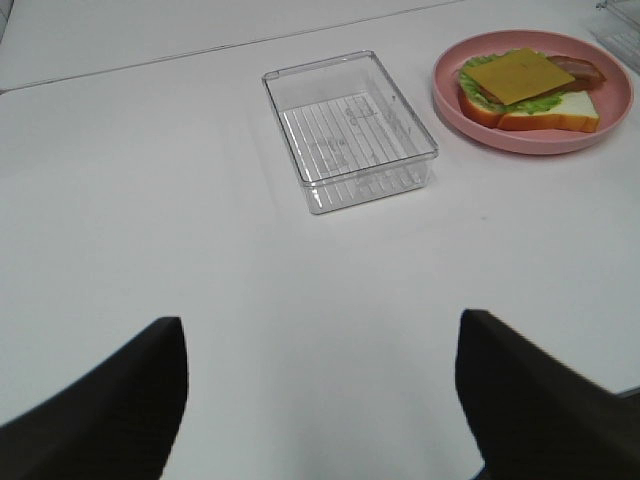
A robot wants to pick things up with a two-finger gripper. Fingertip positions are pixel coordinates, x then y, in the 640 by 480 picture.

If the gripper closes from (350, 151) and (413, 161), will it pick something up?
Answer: No

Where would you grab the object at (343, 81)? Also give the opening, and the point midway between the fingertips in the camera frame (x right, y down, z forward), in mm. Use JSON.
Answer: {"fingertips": [[388, 144], [451, 155]], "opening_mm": 64, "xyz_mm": [102, -69, 501]}

